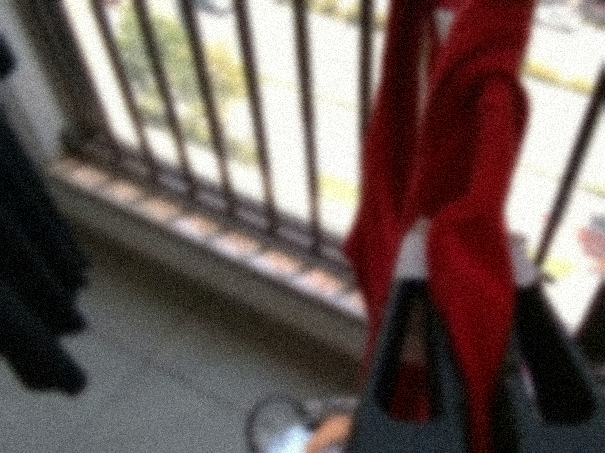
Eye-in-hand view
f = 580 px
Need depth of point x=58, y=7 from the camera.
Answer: 4.9 feet
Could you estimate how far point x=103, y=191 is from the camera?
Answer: 5.5 feet
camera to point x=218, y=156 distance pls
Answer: 4.7 feet
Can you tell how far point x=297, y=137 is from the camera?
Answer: 4.1 feet
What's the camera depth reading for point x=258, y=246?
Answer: 4.9 feet
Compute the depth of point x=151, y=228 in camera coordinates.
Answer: 5.3 feet
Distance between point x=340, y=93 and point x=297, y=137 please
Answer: 0.6 feet
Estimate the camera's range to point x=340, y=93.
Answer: 3.6 feet
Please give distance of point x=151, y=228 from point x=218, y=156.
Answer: 1.0 feet
